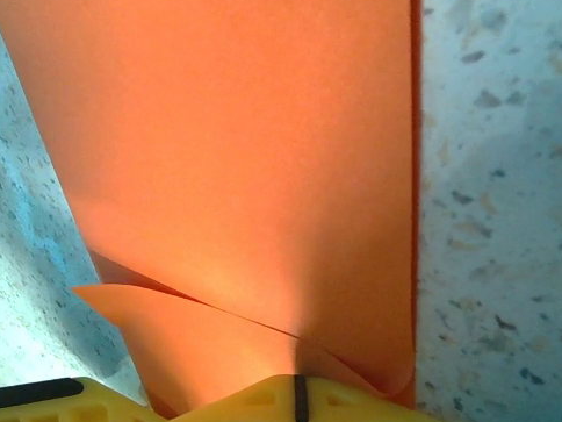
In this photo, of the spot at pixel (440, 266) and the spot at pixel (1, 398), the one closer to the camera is the spot at pixel (440, 266).
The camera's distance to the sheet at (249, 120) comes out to 0.07 m.
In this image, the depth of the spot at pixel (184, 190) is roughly 0.09 m.
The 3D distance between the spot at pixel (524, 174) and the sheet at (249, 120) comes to 0.04 m.
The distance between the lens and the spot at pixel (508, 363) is 0.06 m.
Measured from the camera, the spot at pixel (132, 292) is 0.12 m away.
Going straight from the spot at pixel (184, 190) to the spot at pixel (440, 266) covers 0.05 m.
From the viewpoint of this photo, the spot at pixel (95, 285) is 0.14 m away.
